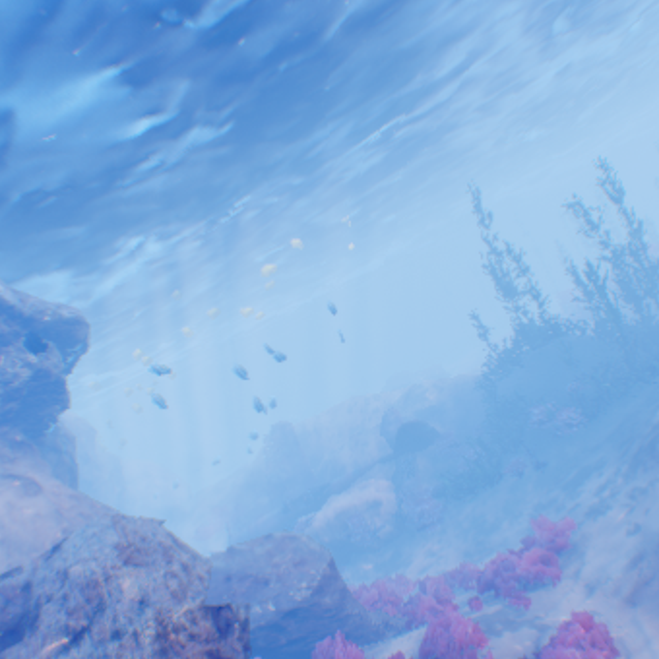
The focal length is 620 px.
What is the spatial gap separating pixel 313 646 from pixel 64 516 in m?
6.48

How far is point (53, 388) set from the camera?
638 inches

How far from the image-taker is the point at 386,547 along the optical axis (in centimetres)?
2217

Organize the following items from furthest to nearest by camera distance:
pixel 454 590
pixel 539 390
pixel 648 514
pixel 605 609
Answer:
pixel 539 390 > pixel 454 590 > pixel 648 514 > pixel 605 609

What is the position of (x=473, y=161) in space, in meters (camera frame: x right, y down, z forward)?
(9.81, -10.96, 41.65)

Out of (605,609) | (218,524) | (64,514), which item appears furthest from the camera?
(218,524)

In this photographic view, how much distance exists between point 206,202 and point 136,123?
25.6 feet

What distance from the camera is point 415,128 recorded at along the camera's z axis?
1074 inches

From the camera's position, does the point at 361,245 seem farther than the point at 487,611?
Yes

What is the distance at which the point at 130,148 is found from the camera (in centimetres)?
1636

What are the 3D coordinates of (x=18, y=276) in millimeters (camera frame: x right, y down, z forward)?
(-9863, -1577, 20995)

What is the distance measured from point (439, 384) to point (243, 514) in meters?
13.2

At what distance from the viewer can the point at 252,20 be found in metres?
13.6

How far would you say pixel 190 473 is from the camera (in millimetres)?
68136

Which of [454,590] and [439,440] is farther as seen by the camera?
[439,440]

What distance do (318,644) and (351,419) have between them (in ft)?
69.3

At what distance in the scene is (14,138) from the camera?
532 inches

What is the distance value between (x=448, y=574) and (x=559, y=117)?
3522 centimetres

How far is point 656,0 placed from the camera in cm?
2662

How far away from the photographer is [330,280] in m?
66.2

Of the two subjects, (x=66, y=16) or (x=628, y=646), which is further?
(x=66, y=16)

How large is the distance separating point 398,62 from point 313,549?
1444cm

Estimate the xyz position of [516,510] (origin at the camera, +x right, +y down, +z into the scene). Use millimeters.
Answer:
(5911, 5737, 18618)
